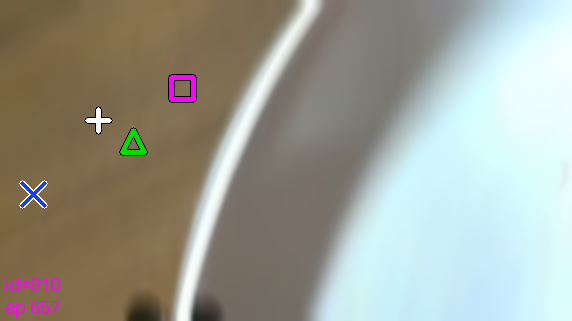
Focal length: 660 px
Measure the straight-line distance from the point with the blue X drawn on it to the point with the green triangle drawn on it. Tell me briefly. The distance is about 7.8cm.
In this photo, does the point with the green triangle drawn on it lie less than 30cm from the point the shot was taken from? Nope
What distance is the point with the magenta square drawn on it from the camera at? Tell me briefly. 41.1cm from the camera.
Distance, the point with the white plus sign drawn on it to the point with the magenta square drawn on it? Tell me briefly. Close to 6.2cm.
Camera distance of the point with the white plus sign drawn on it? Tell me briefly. Its depth is about 42.3cm.
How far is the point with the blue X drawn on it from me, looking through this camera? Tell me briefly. Somewhere near 41.7cm.
